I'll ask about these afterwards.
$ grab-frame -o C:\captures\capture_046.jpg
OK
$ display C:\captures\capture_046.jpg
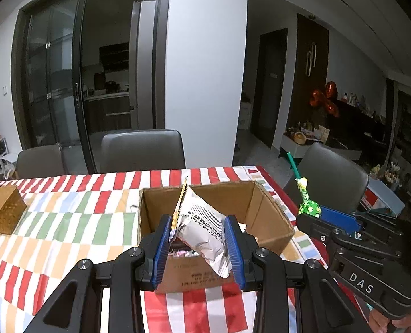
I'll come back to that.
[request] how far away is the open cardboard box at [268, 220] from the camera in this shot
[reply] Approx. 12.2 inches.
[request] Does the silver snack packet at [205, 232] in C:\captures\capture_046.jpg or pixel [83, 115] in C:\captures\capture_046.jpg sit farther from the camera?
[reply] Pixel [83, 115] in C:\captures\capture_046.jpg.
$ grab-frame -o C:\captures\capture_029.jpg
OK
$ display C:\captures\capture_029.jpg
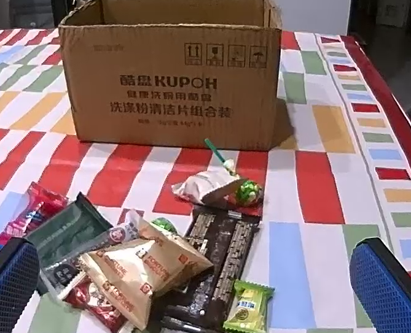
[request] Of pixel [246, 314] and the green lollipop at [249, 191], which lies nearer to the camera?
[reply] Pixel [246, 314].
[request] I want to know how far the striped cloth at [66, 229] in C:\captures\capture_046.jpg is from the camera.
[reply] Approx. 13.5 inches.
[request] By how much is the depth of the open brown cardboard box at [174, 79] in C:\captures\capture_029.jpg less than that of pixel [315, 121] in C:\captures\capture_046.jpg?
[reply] 75.9 inches.
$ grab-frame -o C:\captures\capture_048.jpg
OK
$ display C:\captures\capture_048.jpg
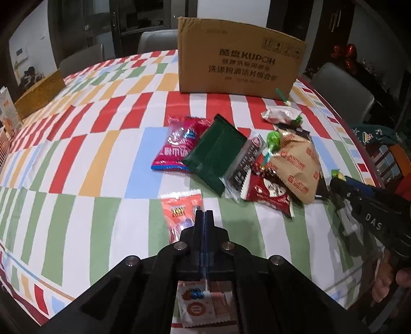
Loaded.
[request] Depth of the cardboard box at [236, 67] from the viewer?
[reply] Approx. 8.9 inches.
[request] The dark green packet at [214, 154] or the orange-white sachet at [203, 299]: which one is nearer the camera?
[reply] The orange-white sachet.
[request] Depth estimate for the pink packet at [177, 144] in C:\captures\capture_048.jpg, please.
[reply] Approx. 6.6 inches.
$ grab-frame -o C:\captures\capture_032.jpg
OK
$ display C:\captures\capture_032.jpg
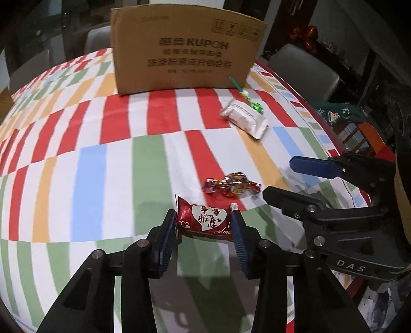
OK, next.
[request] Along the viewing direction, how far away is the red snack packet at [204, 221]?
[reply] Approx. 4.5 inches.
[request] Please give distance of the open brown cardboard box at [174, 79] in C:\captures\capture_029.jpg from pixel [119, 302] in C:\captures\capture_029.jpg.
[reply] Approx. 9.1 inches.
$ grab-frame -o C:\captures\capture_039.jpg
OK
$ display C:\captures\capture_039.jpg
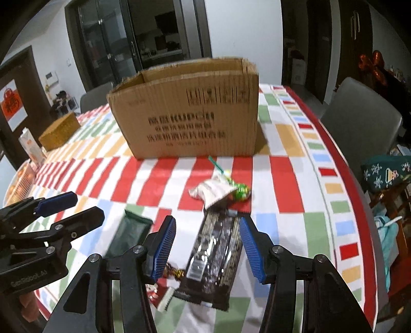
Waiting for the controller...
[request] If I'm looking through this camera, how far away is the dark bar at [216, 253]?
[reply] Approx. 6.4 inches.
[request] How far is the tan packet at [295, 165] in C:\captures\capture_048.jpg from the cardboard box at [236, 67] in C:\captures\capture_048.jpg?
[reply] Approx. 8.2 inches.
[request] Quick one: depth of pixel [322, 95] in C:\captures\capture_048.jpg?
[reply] Approx. 22.7 inches.
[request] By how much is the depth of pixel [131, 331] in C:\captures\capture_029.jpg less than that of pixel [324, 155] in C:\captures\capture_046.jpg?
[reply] 17.2 inches.
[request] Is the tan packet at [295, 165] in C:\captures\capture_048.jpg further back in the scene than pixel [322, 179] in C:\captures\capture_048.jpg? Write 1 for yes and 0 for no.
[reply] 0
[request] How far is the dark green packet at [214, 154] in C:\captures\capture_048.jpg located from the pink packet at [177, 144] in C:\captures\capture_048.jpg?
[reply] Approx. 1.6 inches.
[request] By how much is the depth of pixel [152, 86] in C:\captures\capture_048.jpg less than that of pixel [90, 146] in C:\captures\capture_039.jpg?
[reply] 4.0 inches.
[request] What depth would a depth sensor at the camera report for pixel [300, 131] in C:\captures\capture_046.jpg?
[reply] Approx. 85.5 inches.
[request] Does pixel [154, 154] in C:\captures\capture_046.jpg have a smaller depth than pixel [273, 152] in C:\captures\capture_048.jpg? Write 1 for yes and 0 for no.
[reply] 0
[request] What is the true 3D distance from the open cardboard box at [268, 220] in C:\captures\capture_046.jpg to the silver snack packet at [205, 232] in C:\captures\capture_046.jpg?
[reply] Approx. 9.5 inches.
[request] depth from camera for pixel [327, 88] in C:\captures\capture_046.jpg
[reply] Approx. 80.1 inches.
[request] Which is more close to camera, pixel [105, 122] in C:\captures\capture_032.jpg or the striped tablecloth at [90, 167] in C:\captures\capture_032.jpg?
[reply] The striped tablecloth at [90, 167] in C:\captures\capture_032.jpg.
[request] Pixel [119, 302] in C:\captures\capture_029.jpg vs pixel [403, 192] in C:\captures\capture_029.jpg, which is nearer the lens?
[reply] Pixel [119, 302] in C:\captures\capture_029.jpg.
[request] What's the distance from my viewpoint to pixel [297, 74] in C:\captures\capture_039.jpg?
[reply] Approx. 93.4 inches.
